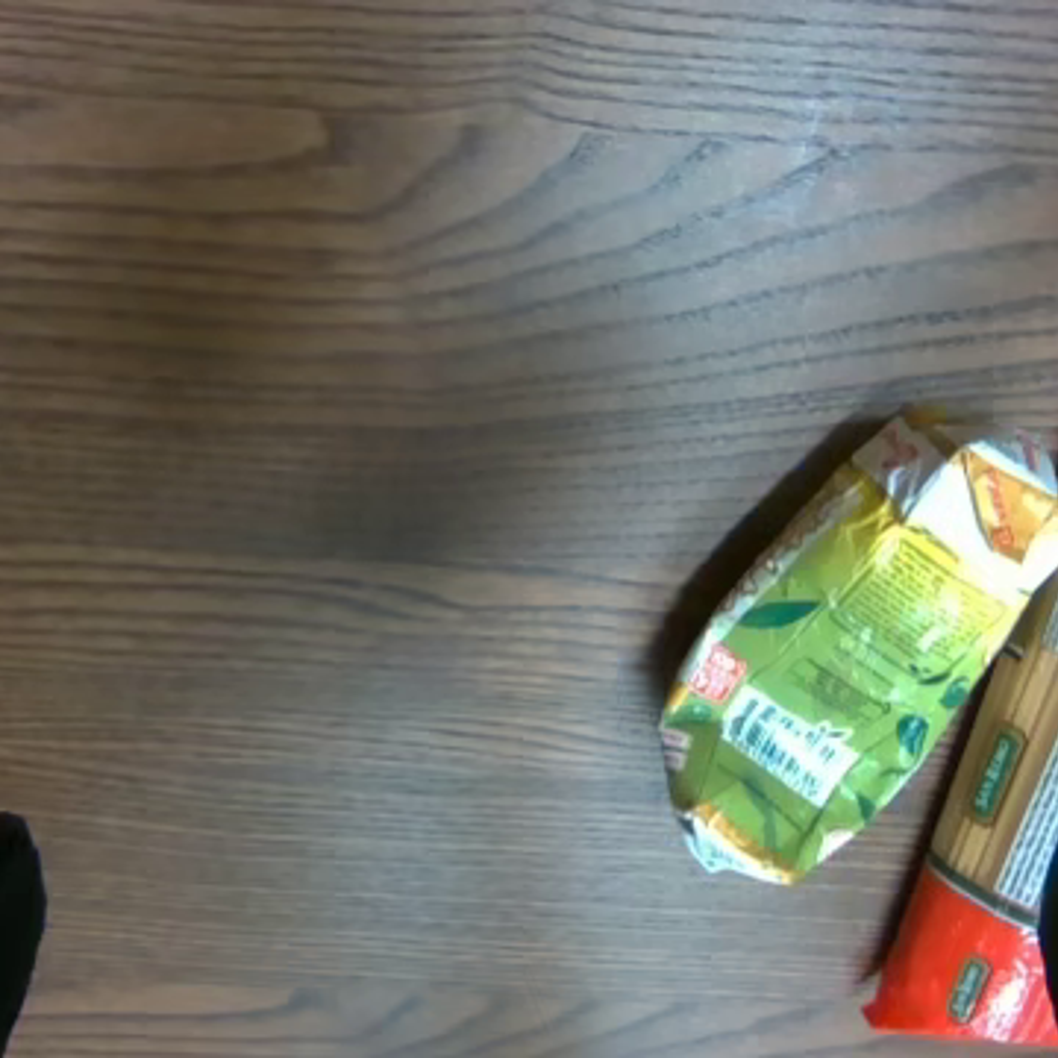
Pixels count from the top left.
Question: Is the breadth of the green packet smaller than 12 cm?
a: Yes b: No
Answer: a

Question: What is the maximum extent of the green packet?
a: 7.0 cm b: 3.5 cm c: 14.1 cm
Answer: c

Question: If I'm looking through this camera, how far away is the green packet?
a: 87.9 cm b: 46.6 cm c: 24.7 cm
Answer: c

